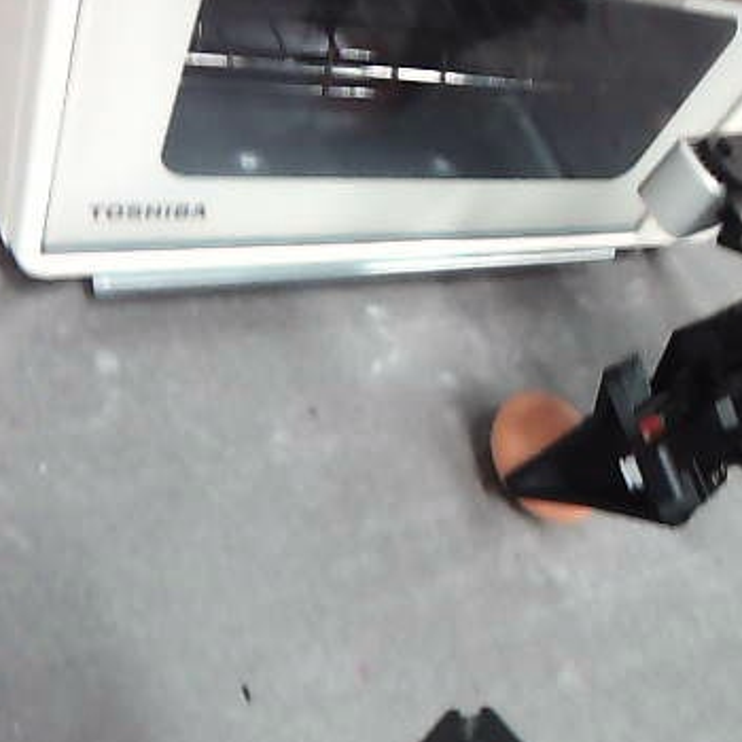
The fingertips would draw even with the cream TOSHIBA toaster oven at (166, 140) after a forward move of 0.226 m.
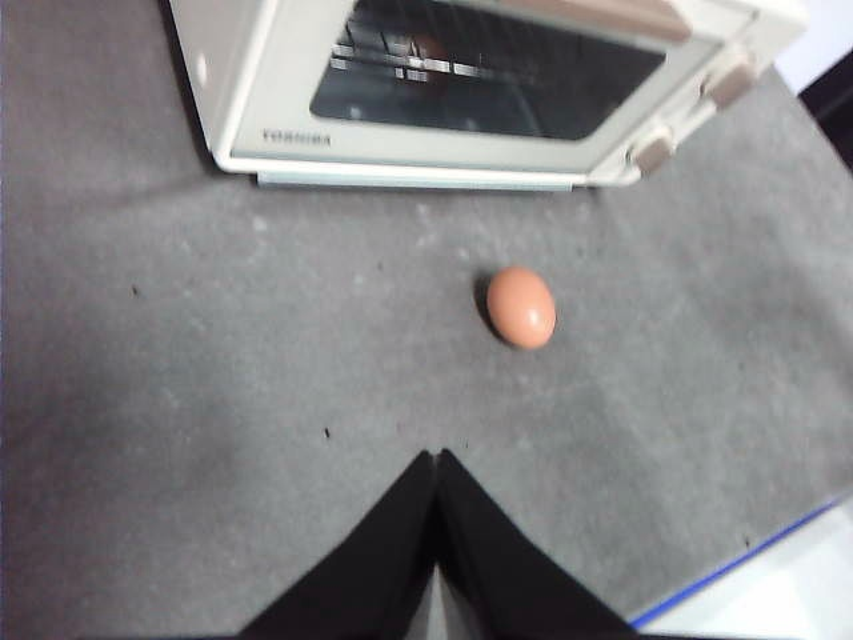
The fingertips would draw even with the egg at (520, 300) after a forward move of 0.289 m.
